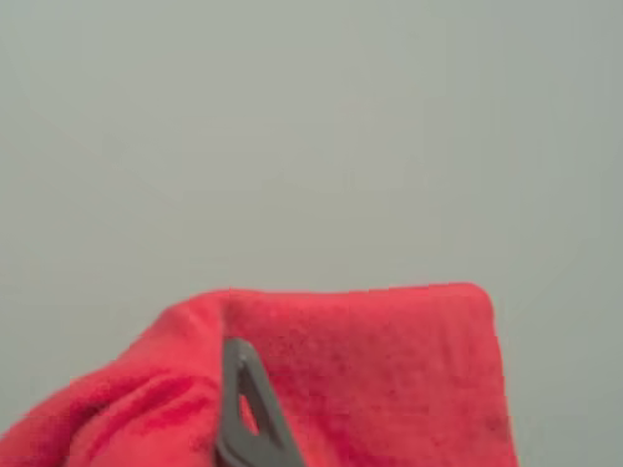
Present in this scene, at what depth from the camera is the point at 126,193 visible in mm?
566

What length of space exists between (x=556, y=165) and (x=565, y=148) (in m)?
0.013

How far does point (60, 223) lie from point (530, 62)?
429mm

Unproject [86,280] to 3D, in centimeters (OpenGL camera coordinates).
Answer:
(-22.9, -4.7, -60.0)

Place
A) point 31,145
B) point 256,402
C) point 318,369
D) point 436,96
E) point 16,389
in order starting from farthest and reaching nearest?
point 16,389 > point 31,145 > point 436,96 > point 318,369 > point 256,402

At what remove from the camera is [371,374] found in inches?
4.82

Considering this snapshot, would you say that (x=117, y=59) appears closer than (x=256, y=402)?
No

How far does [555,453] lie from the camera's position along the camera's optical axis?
566mm

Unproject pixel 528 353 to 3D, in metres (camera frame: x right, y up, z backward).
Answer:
(0.180, -0.102, -0.547)

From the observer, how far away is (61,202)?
57.9cm

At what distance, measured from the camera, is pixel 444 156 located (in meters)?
0.516

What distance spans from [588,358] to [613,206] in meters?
0.126

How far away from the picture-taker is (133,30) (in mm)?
522

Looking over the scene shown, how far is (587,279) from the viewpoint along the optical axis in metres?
0.525

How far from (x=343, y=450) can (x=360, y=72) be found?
42.4cm

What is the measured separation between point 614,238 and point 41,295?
1.722 ft

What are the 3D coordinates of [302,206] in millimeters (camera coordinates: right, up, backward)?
(-9, 23, -544)

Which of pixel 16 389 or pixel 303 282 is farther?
pixel 16 389

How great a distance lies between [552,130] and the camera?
500mm

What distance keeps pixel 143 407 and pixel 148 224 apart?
507 millimetres

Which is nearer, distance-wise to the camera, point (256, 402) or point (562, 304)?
point (256, 402)

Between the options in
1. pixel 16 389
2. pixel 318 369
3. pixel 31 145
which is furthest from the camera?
pixel 16 389

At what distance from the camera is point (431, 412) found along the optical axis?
4.78 inches
